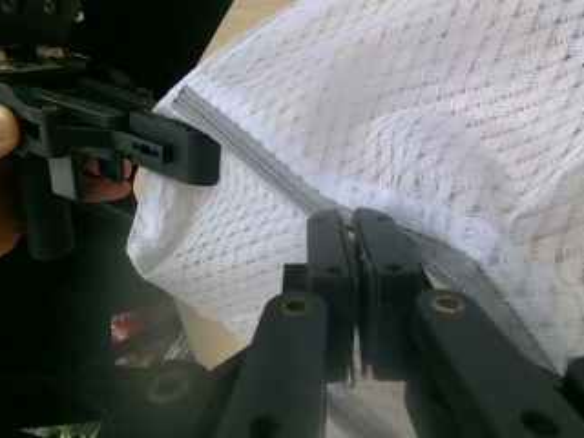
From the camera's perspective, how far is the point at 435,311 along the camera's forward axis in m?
0.066

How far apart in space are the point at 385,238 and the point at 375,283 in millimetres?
13

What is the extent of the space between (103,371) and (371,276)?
157.4 centimetres

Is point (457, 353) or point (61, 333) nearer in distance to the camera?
point (457, 353)

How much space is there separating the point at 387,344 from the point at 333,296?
1.5 centimetres

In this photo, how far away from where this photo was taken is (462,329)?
0.062 metres

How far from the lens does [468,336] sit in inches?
2.38

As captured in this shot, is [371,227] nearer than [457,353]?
No

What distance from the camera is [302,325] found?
0.064 m

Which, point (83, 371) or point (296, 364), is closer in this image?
point (296, 364)

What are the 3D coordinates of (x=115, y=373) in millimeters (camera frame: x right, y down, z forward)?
(-620, 545, 1427)

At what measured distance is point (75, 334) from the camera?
1.413m

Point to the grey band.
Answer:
(455, 261)

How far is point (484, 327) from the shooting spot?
6.2 cm

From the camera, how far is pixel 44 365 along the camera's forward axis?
1301 mm

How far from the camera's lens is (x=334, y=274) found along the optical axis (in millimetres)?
75

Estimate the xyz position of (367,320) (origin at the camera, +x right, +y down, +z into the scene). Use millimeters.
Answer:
(15, 20, 79)

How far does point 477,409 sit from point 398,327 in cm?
2.9
